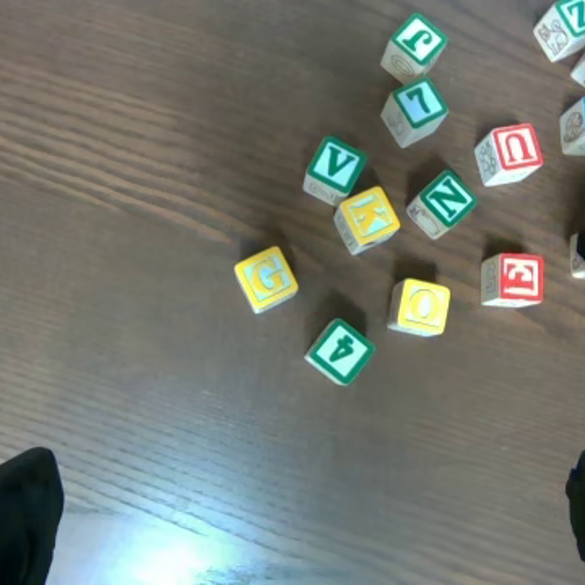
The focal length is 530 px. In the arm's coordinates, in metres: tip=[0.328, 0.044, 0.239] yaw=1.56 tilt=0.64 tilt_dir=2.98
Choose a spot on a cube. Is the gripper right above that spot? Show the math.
Cube: at (342, 351)
Spot straight below the gripper: (263, 412)
Offset right in the image ≈ 0.046 m
Offset up in the image ≈ 0.037 m
Image right, in the arm's axes = (cos(yaw), sin(yaw)) = (cos(1.56), sin(1.56)) = (0.011, 1.000)
Image up, in the arm's axes = (-sin(yaw), cos(yaw)) = (-1.000, 0.011)
Move = offset right × image right + offset up × image up = 0.046 × (0.011, 1.000) + 0.037 × (-1.000, 0.011) = (-0.036, 0.046) m
New position = tip + move = (0.328, 0.044) + (-0.036, 0.046) = (0.292, 0.090) m
Distance to move = √((-0.036)² + 0.046²) = 0.058 m
Lined up (within 0.02 m)? 0.058 ≥ 0.02, so no
